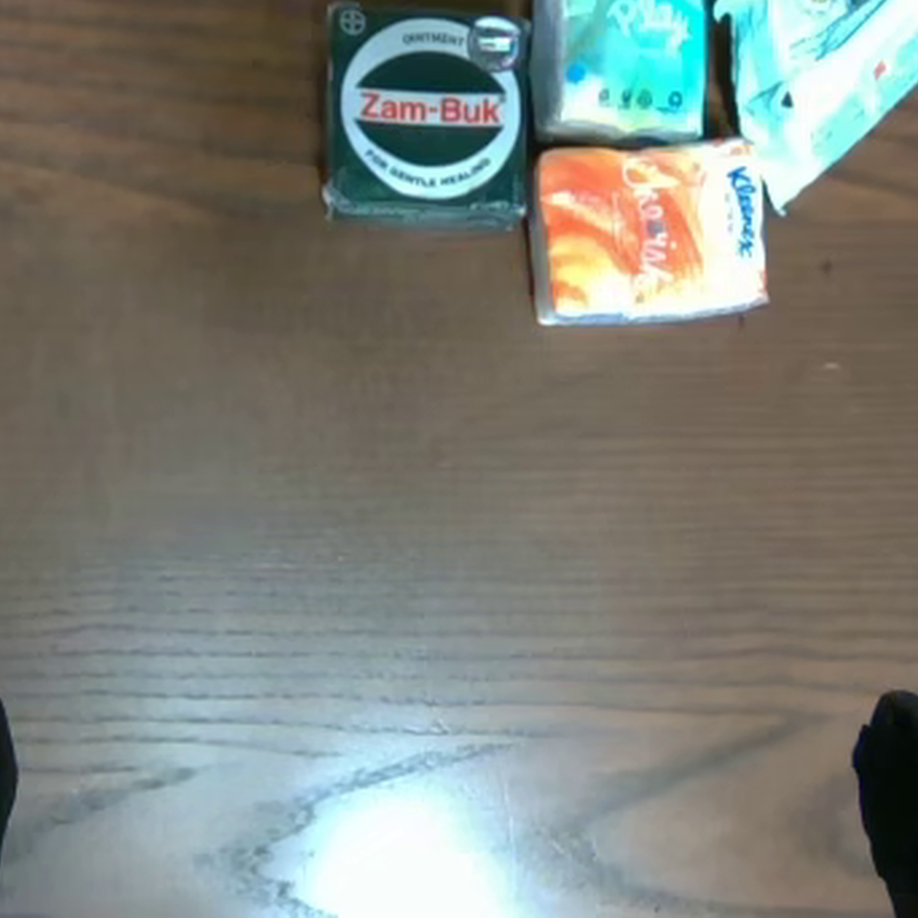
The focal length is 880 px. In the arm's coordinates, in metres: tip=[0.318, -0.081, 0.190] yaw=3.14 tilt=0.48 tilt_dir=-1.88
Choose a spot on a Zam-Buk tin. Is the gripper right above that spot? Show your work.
Zam-Buk tin: at (425, 119)
Going straight down, the gripper lands at: (336, 535)
Gap right in the image ≈ 0.026 m
Gap up in the image ≈ 0.131 m
Image right, in the arm's axes = (cos(yaw), sin(yaw)) = (cos(3.14), sin(3.14)) = (-1.000, 0.002)
Image up, in the arm's axes = (-sin(yaw), cos(yaw)) = (-0.002, -1.000)
Move = gap right × image right + gap up × image up = 0.026 × (-1.000, 0.002) + 0.131 × (-0.002, -1.000) = (-0.026, -0.131) m
Target = tip + move = (0.318, -0.081) + (-0.026, -0.131) = (0.292, -0.212) m
Length of the move = √((-0.026)² + (-0.131)²) = 0.134 m
Lined up (within 0.02 m)? 0.134 ≥ 0.02, so no
